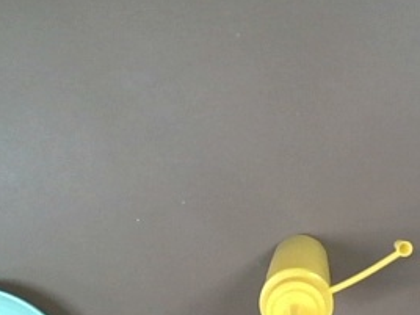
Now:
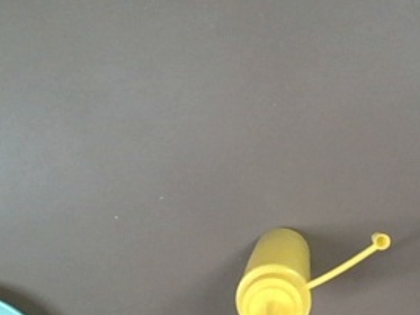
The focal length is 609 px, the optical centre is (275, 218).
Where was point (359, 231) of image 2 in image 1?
[377, 239]
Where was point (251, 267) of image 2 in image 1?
[275, 270]
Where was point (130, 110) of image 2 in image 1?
[156, 115]
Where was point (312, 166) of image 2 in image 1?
[333, 175]
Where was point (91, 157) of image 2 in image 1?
[116, 160]
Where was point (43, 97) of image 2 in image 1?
[70, 101]
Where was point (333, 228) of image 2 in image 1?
[351, 235]
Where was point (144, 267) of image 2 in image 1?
[165, 270]
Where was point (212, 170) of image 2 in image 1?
[234, 176]
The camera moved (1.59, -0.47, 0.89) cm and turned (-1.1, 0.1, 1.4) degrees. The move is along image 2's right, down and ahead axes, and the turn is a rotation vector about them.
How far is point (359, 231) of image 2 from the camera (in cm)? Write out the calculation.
Same point in image 1: (377, 239)
Lens distortion: small
With the camera's turn undone = (377, 239) rotated by (1.1, -0.1, -1.4) degrees = (376, 225)
Shift in x = 376 - 359 = 17 px
Pixels from centre = 376 - 275 = 101 px
Depth = (focal length × move right - pixels from centre × move ahead) / shift = (609 × 1.59 - 101 × 0.89) / 17 = (968.31 - 89.89) / 17 = 878.42 / 17 = 51.7 cm
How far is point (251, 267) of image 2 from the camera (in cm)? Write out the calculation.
Same point in image 1: (275, 270)
Lens distortion: small
With the camera's turn undone = (275, 270) rotated by (1.1, -0.1, -1.4) degrees = (275, 258)
Shift in x = 275 - 251 = 24 px
Pixels from centre = 275 - 275 = 0 px
Depth = (focal length × move right - pixels from centre × move ahead) / shift = (609 × 1.59 - 0 × 0.89) / 24 = (968.31 - 0) / 24 = 968.31 / 24 = 40.3 cm
